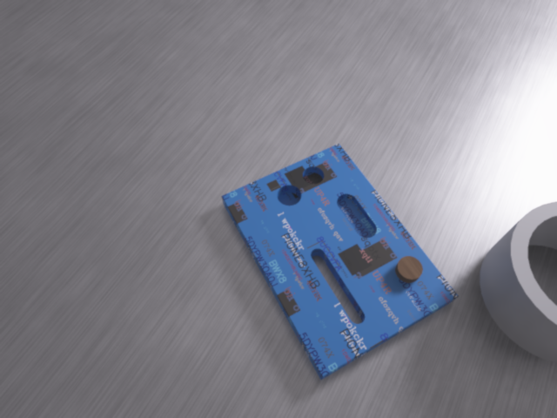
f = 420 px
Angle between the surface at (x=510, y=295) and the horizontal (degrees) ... 90°
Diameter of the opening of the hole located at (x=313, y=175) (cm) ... 1.7 cm
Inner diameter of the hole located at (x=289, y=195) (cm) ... 1.9 cm
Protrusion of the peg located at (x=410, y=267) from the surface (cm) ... 0.7 cm
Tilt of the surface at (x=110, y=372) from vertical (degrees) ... 90°
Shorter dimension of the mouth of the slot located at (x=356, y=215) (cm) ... 1.6 cm
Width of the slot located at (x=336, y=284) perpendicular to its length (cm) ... 1.0 cm
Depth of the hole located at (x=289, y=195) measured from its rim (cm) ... 1.1 cm
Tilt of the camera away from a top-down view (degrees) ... 30°
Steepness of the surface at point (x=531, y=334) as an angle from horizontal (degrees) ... 90°
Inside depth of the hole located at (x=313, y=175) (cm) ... 0.8 cm
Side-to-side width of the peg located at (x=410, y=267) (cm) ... 1.7 cm
